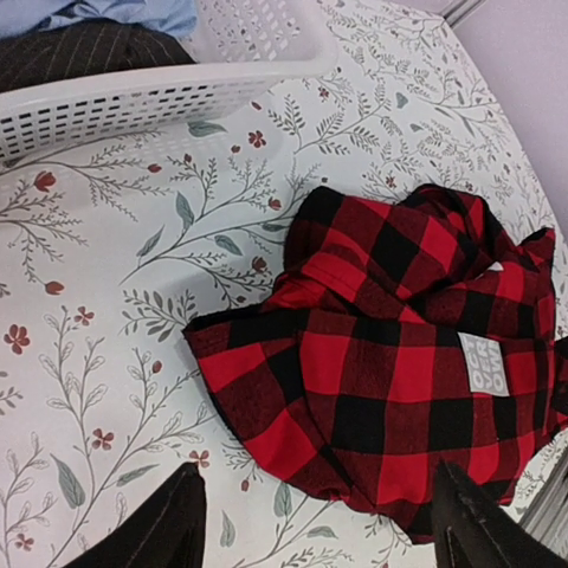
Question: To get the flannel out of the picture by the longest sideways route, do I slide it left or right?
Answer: left

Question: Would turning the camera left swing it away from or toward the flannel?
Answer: away from

